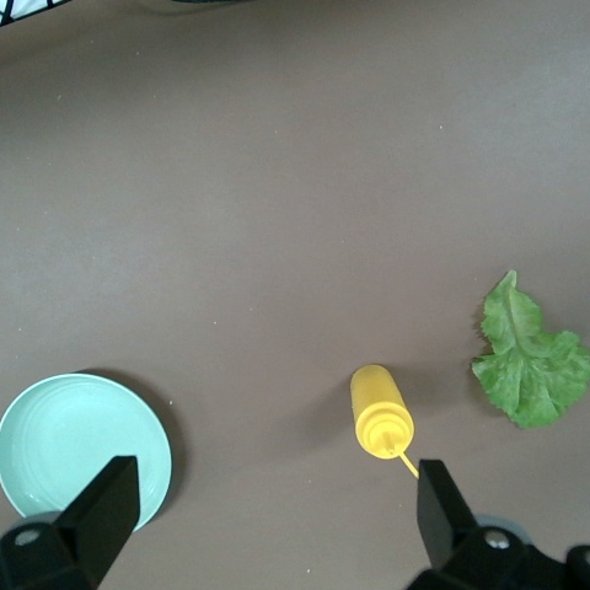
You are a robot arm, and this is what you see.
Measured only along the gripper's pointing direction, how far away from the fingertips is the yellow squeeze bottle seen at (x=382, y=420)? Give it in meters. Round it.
That'd be 0.21 m.
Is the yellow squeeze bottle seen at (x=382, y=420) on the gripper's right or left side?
From what I can see, right.
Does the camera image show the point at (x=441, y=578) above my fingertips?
No.
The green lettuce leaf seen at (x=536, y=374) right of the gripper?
yes
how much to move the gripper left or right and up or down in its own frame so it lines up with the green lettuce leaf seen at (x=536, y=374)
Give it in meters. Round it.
Shift 0.25 m right and 0.06 m down.
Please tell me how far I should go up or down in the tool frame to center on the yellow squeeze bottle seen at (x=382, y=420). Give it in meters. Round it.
Go 0.06 m down.
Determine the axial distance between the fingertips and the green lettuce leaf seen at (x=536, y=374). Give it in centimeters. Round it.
Roughly 34 cm.
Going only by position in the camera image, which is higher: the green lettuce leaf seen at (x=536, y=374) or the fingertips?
In the camera image, the green lettuce leaf seen at (x=536, y=374) appears higher than the fingertips.
